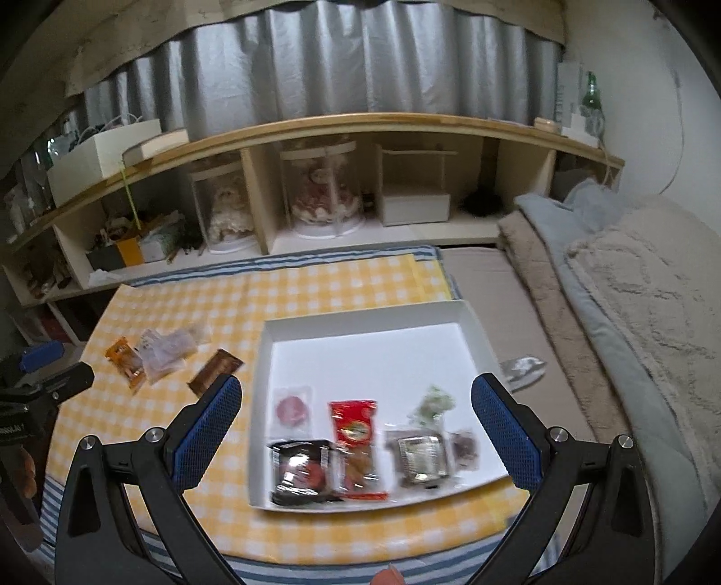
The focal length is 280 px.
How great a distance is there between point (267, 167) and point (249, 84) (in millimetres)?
328

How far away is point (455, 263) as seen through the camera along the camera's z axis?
0.578m

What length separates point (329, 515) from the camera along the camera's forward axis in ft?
0.775

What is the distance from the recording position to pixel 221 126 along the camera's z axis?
2.086 feet

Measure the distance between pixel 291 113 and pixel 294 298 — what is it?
0.552 metres

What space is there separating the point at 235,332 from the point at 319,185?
1.329 feet

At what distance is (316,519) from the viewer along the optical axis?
23.3 centimetres

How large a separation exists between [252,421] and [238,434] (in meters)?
0.055

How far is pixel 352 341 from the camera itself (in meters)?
0.424

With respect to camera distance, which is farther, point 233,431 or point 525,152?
point 525,152

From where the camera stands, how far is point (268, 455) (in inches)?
11.48

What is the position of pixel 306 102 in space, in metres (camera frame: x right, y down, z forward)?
(-0.135, -0.539, 0.641)

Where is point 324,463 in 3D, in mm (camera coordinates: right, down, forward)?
(-34, 187, 266)

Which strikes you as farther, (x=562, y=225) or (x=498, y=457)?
(x=562, y=225)

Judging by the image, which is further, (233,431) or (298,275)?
(298,275)

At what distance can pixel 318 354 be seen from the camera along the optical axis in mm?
408

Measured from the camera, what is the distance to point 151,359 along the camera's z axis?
361 mm

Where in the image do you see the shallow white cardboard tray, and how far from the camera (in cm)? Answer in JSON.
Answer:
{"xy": [361, 322], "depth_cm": 42.0}
